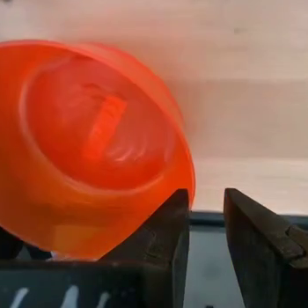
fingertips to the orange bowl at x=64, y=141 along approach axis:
6 cm
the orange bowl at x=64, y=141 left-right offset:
8 cm to the left
